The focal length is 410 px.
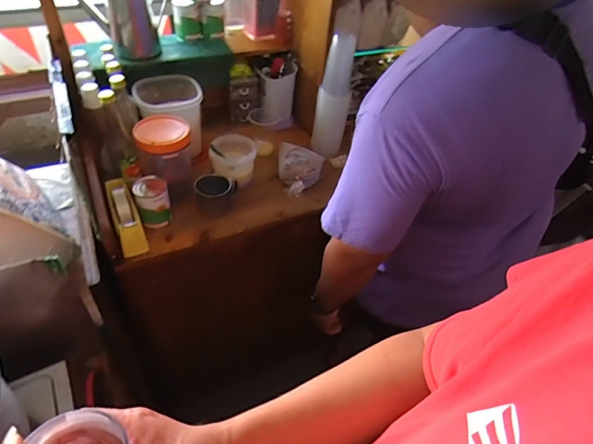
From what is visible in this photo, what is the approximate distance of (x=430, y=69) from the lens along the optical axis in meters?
0.521

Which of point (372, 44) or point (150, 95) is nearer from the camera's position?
point (150, 95)

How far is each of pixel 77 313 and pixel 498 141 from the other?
821 millimetres

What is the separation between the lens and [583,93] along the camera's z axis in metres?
0.605

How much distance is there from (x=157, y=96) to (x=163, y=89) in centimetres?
2.5

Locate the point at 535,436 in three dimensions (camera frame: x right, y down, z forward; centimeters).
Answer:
(11.6, 10.4, 19.9)

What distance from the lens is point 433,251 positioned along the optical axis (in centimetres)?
75.8

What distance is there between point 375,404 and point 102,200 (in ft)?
2.443

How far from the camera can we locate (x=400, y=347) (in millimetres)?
402

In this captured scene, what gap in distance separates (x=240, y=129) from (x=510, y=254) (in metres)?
0.840

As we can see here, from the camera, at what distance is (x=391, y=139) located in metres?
0.540

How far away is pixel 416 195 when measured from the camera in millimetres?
568

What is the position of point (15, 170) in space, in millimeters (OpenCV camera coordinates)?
(-660, -120, 946)

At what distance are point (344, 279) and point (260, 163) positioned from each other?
1.775 feet

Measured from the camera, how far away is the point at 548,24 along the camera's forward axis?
0.499 metres

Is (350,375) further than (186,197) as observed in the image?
No

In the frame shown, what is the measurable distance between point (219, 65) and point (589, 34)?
90.5 cm

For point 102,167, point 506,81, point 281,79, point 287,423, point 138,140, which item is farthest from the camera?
point 281,79

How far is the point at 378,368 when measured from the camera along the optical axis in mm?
386

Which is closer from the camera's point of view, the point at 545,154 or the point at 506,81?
the point at 506,81

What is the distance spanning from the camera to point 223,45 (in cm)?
122.8

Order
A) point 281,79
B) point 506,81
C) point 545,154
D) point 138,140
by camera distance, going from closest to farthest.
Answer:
point 506,81 < point 545,154 < point 138,140 < point 281,79

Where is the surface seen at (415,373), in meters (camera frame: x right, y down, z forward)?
(0.110, 0.140, 0.378)
